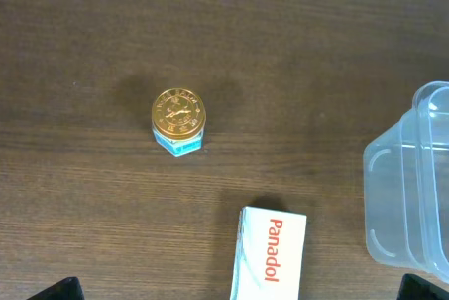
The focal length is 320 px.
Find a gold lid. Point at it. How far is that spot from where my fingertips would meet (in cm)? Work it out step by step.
Where the fingertips would meet: pixel (241, 293), depth ≈ 9.5 cm
Gold lid: pixel (177, 105), depth ≈ 24.0 cm
Forward = object depth - fingertip depth = 24.0 - 9.5 = 14.5 cm
Right of the fingertips ≈ -4.9 cm
Down from the fingertips ≈ -8.9 cm
Distance = √(forward² + right² + down²) = √(14.5² + (-4.9)² + (-8.9)²) = 17.7 cm
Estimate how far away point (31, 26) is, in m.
0.295
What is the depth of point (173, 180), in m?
0.279
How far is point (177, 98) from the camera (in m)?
0.240
